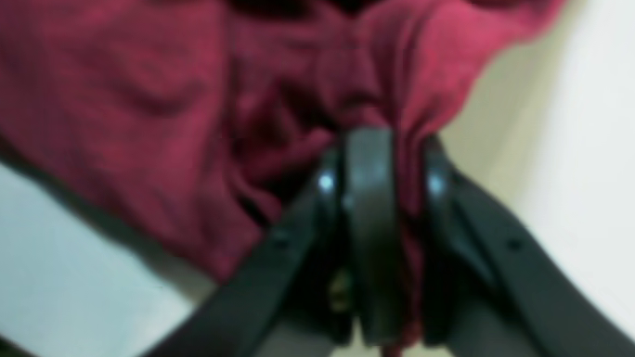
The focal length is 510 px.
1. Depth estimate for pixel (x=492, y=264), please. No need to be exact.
Pixel (x=492, y=264) has a depth from the camera of 8 cm.
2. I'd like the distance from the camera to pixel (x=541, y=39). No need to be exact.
Pixel (x=541, y=39) sits 19 cm from the camera.
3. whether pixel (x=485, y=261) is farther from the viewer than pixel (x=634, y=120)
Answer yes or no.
no
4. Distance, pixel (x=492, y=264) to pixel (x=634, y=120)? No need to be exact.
The distance of pixel (x=492, y=264) from pixel (x=634, y=120) is about 14 cm.
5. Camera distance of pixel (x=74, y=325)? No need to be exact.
The distance between the lens and pixel (x=74, y=325) is 21 cm.
